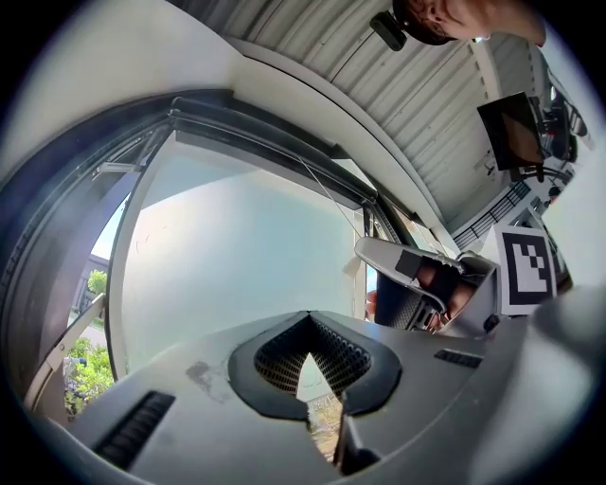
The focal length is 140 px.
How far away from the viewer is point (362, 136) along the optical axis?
3.287 ft

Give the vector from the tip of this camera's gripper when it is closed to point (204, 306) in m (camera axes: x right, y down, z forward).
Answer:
(-0.250, 0.103, 0.175)

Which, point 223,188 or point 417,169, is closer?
point 223,188

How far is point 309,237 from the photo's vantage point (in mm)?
498

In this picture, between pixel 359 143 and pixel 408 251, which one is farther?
pixel 359 143

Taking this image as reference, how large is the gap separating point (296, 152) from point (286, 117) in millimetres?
765

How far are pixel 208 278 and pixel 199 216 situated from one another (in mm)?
162

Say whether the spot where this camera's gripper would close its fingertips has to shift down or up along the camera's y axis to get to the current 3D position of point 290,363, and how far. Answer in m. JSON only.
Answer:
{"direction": "down", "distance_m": 0.028}

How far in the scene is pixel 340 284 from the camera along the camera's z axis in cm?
52.8

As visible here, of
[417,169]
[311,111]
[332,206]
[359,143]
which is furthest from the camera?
[417,169]

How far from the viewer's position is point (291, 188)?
0.501 meters

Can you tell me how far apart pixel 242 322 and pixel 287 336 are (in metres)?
0.326

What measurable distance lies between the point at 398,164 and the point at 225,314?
5.811 feet

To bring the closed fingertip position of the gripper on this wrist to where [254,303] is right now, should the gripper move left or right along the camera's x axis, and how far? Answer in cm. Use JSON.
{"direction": "left", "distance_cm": 14.5}

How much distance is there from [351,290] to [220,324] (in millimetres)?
477

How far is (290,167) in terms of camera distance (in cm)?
44.2

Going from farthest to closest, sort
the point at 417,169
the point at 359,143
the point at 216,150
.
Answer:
the point at 417,169 → the point at 359,143 → the point at 216,150

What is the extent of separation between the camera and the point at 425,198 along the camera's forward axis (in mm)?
1693

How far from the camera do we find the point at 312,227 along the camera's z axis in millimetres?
515

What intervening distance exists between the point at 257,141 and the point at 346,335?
0.474 m

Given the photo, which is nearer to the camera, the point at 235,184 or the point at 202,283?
the point at 202,283

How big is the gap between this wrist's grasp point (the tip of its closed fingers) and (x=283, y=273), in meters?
0.319

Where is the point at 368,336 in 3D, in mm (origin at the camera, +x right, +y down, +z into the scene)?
(34, 52, 66)

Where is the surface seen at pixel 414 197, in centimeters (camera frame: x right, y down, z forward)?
(147.7, -60.2, 163.6)

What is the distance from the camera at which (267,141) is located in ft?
1.183

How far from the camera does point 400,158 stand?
1277mm

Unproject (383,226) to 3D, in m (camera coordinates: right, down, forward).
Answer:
(0.310, -0.059, 0.533)
